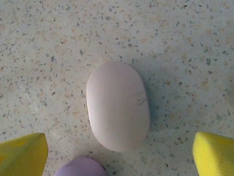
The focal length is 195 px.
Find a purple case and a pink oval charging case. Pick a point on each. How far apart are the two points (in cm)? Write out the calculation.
Purple case: at (78, 173), depth ≈ 13.1 cm
Pink oval charging case: at (117, 105), depth ≈ 13.4 cm
Offset in the image plane ≈ 5.3 cm
Depth offset = 13.4 - 13.1 = 0.3 cm
Total distance = √(offset in the image plane² + depth offset²) = √(5.3² + 0.3²) = 5.3 cm
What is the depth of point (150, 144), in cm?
14.5
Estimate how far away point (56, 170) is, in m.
0.159
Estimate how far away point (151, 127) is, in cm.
14.5
